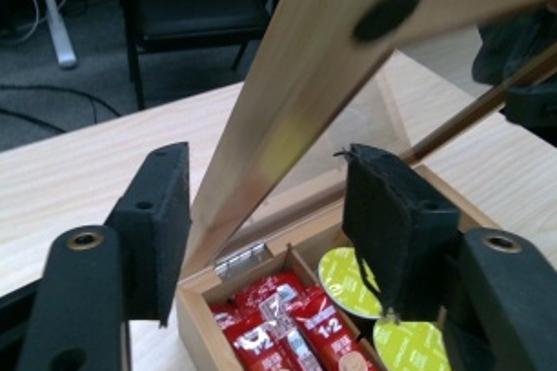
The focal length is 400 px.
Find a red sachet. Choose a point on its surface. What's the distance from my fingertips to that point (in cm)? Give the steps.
Where the fingertips would meet: at (270, 182), depth ≈ 11.4 cm
Red sachet: at (312, 311), depth ≈ 23.5 cm
Forward = object depth − fingertip depth = 23.5 − 11.4 = 12.1 cm
Right of the fingertips ≈ 3.5 cm
Down from the fingertips ≈ 8.5 cm
Distance = √(forward² + right² + down²) = √(12.1² + 3.5² + 8.5²) = 15.2 cm
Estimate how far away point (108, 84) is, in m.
1.584
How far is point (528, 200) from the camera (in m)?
0.410
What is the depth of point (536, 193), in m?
0.417
